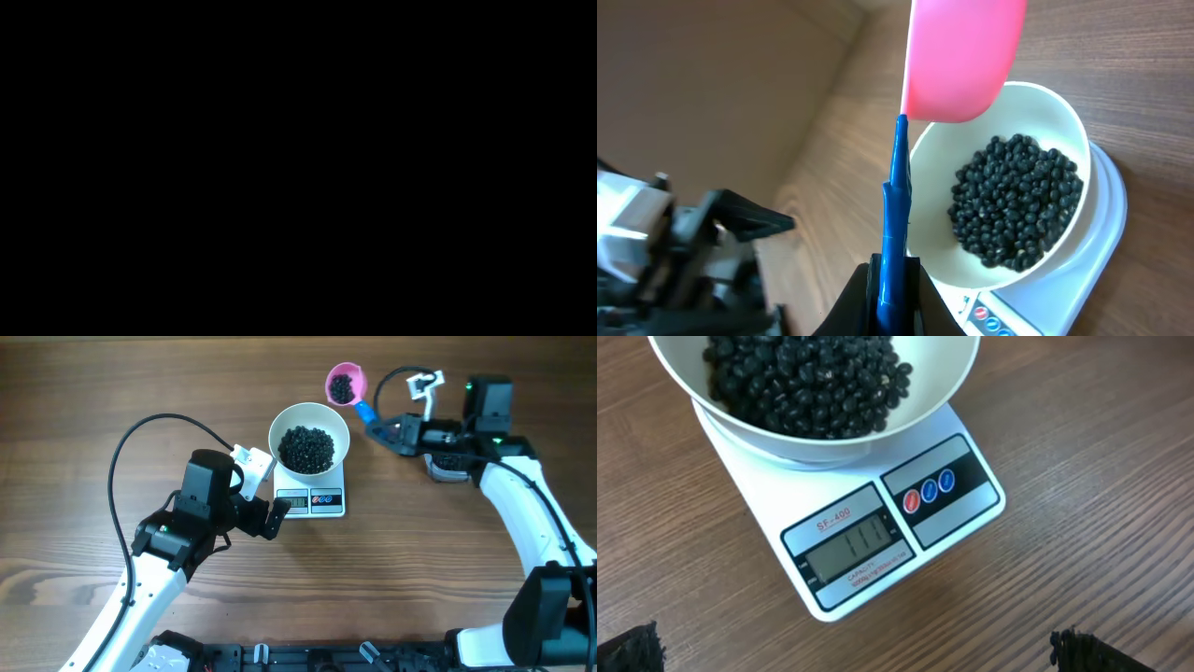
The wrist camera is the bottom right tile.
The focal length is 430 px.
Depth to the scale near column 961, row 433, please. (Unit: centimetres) About 29.5 centimetres.
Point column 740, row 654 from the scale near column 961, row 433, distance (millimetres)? About 200 millimetres.
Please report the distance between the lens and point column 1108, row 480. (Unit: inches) About 13.4 inches.
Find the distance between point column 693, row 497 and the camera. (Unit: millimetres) About 265 millimetres.
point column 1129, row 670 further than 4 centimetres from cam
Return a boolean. True
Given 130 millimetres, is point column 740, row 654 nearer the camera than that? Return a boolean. False
